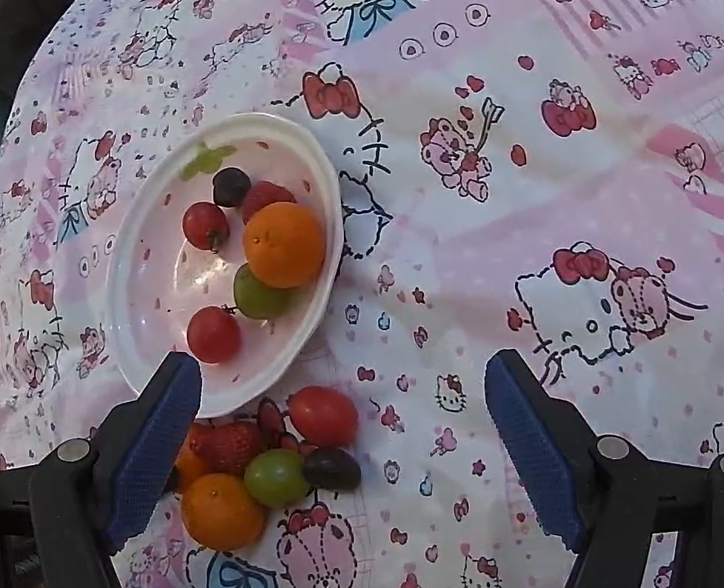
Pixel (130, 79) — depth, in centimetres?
I'd estimate 40.4 centimetres.
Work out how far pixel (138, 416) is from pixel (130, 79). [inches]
Around 17.9 inches.
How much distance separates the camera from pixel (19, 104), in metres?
Looks like 0.434 metres.
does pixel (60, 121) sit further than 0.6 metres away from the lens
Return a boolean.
False
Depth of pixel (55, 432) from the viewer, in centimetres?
31.0 centimetres.
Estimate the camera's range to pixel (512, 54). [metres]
I'd say 0.206 metres.
